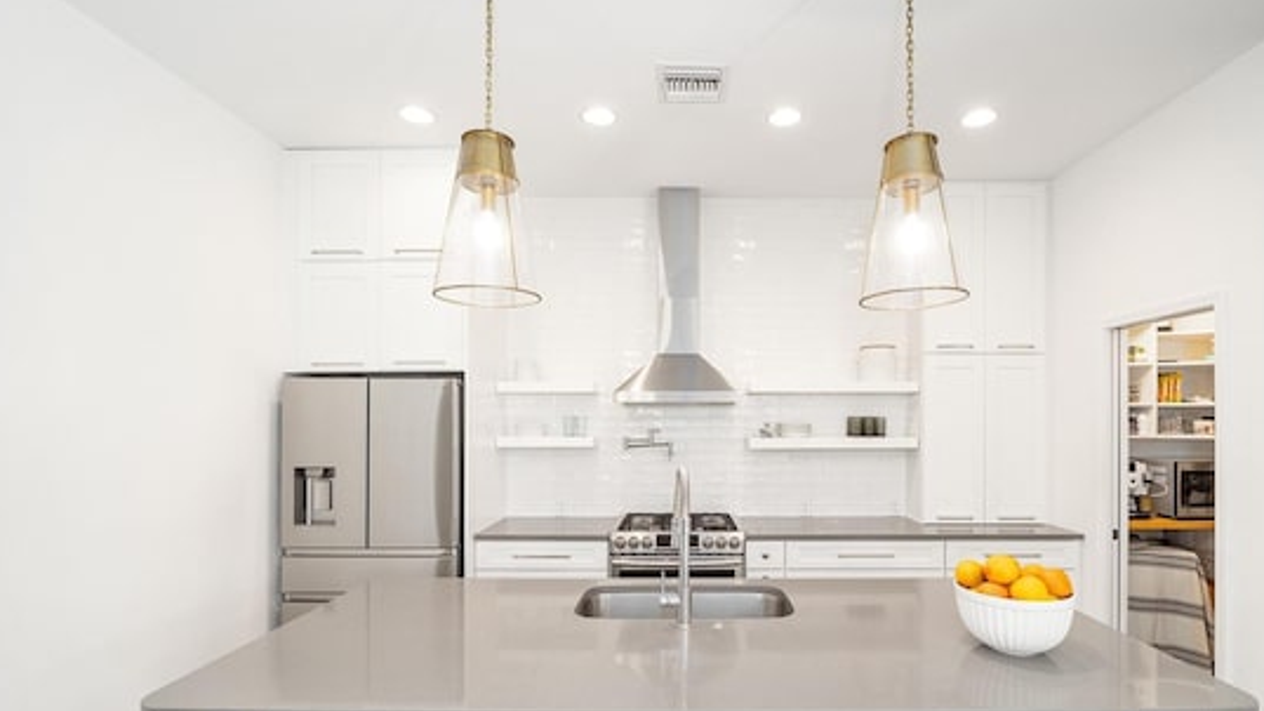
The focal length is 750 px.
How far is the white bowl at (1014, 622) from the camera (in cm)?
177.2
